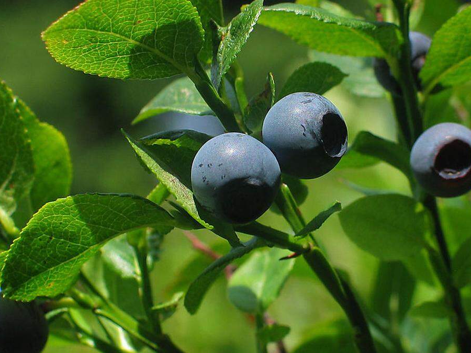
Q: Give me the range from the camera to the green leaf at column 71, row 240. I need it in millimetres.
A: 92
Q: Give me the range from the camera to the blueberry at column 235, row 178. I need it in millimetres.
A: 85
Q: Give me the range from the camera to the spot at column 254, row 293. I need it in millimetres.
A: 126
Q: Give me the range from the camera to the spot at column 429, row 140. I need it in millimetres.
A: 104
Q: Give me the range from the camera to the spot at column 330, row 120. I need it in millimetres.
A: 90
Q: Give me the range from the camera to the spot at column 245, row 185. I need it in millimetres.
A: 85
